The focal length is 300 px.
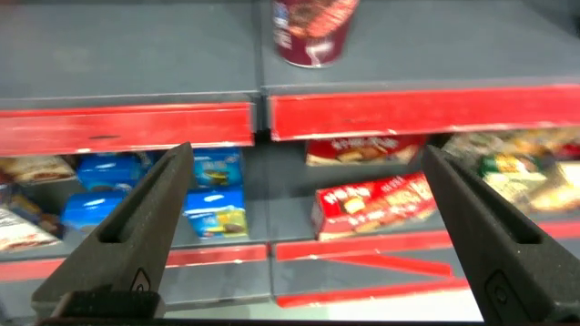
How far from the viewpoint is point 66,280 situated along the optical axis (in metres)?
0.065

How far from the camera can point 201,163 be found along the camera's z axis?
50.5 cm

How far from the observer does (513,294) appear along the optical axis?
2.90 inches

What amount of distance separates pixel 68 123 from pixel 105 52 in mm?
85

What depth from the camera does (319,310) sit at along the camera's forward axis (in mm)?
824

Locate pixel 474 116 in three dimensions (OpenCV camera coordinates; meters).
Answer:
(0.162, -0.041, 0.263)

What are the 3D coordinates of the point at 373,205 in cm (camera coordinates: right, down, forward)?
(13.2, 6.7, 47.6)

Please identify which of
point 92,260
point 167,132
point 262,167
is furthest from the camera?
point 262,167

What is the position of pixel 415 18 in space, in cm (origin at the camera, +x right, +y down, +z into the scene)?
(12.5, -14.4, 29.7)

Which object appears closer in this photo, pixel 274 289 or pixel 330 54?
pixel 330 54

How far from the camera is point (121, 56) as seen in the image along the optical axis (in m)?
0.272

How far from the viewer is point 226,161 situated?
0.509m

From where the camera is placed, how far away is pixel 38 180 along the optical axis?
0.552 m

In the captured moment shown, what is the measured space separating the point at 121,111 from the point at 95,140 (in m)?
0.032

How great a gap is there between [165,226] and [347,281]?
784 mm

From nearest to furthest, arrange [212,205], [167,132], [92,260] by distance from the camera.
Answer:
1. [92,260]
2. [167,132]
3. [212,205]

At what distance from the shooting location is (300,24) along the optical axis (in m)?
0.222

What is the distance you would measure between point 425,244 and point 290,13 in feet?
1.687

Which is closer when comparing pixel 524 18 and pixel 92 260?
pixel 92 260

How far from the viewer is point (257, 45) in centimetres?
29.0

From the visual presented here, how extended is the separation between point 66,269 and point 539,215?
2.452ft
